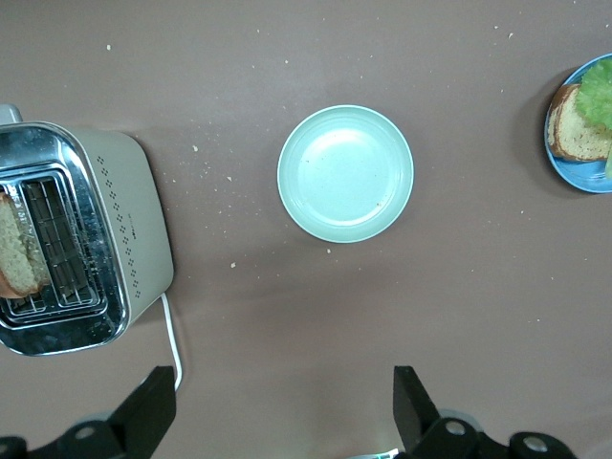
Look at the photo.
In the camera's view, would moving the gripper a little to the right bring it sideways nearer to the toaster seen at (134, 239)?
no
Should the camera pan left to bring the toaster seen at (134, 239) to the centre of the shot?
yes
